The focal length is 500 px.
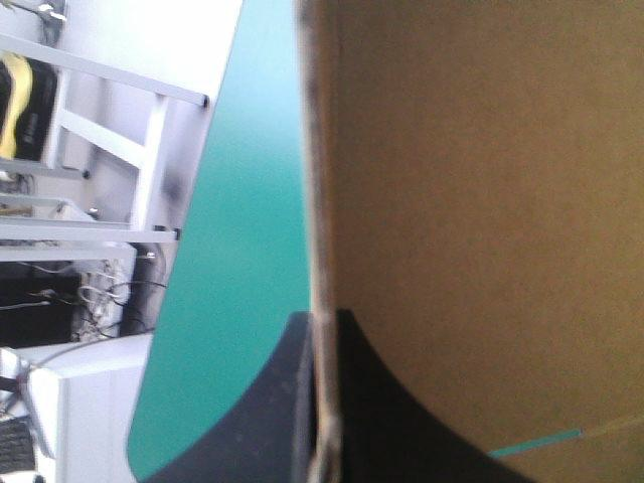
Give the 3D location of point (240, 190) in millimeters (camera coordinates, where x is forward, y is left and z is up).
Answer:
(531, 82, 28)

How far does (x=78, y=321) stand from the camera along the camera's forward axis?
6.793 feet

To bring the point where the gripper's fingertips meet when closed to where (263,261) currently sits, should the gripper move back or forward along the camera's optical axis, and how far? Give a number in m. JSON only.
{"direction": "forward", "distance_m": 0.382}

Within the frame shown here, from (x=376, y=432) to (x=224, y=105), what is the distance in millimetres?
524

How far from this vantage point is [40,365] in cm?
141.7

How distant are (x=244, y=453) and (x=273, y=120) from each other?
45.8cm

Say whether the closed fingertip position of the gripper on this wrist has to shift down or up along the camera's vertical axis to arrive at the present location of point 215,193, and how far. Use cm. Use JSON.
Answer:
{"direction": "up", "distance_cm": 5.8}

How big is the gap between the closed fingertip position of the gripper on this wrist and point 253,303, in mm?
399

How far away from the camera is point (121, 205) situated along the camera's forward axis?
2.345 metres

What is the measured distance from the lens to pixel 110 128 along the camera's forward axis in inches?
93.07

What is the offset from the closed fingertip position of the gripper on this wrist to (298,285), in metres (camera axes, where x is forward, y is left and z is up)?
(0.345, 0.020, -0.033)

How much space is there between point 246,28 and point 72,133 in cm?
243.7

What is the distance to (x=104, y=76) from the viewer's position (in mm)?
1671

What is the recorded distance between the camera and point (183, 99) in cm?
189.4

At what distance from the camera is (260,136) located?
0.515 meters

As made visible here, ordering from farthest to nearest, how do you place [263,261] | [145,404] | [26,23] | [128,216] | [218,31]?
[26,23] → [128,216] → [218,31] → [145,404] → [263,261]

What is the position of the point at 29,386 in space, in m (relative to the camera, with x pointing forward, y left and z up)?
(1.403, 0.805, -0.476)

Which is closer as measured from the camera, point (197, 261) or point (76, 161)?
point (197, 261)

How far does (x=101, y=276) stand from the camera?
6.987 feet

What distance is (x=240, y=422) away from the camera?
2.88 inches

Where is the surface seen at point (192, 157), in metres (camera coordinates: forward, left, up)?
(1.989, 0.501, 0.237)

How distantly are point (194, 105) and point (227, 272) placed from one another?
5.210 feet

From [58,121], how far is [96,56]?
397 mm

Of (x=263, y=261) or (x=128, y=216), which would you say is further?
(x=128, y=216)

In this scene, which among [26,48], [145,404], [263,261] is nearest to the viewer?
[263,261]

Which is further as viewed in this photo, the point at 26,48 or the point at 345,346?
the point at 26,48

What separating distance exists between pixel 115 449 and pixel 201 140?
3.620 ft
